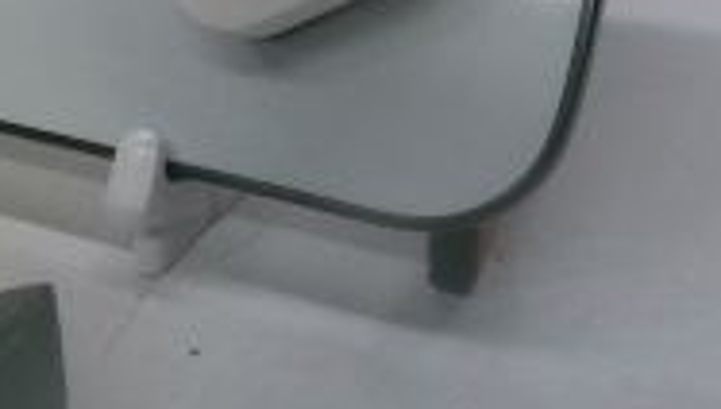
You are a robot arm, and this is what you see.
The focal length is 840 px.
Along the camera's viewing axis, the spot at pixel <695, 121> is 25.4cm out.
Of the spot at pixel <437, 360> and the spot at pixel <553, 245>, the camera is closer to the spot at pixel <437, 360>.
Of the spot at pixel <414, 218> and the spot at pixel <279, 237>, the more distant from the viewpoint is the spot at pixel <279, 237>.
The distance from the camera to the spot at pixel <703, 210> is 22.2cm.
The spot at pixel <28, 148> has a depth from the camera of 25.8cm.
